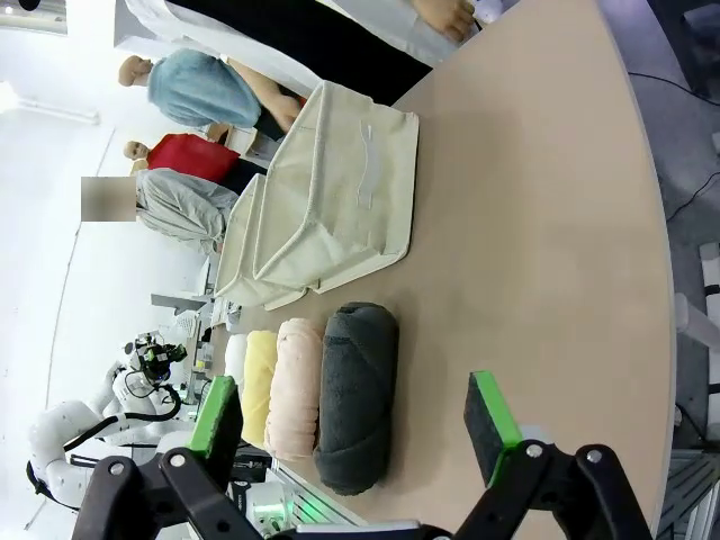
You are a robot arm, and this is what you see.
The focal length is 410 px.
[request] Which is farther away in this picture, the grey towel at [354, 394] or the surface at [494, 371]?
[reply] The grey towel at [354, 394] is farther.
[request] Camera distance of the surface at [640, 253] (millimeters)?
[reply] It's roughly 231 millimeters from the lens.
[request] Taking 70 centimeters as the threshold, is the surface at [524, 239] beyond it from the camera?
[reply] no
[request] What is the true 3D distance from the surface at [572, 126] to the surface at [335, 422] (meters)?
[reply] 0.364 meters
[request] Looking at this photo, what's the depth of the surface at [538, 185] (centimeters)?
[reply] Around 32.6 centimeters.
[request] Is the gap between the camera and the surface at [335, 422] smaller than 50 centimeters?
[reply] yes
